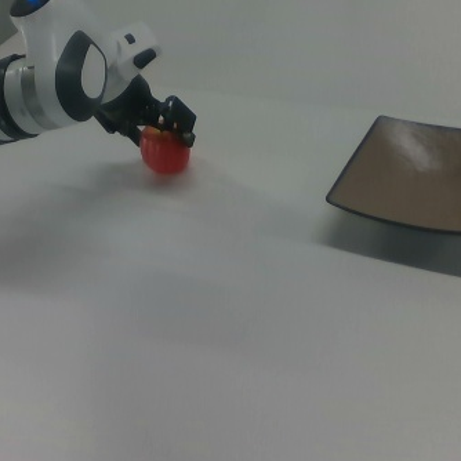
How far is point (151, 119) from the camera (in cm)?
118.8
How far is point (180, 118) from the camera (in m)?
1.17
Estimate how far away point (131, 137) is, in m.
1.26
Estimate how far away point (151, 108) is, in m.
1.17
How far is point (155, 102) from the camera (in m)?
1.18
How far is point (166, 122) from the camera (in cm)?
119.4
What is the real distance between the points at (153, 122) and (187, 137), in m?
0.06
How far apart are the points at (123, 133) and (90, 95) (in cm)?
26.2
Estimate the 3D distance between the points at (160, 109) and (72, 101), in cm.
21.6
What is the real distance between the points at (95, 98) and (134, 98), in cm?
13.9
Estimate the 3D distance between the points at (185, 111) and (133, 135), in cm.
12.5
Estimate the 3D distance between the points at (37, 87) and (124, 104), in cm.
18.4
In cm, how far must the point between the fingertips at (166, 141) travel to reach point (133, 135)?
5.1
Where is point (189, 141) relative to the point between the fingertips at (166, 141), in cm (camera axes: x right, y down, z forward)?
3.5, 0.0, -3.9
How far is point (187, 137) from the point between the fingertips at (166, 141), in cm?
5.7
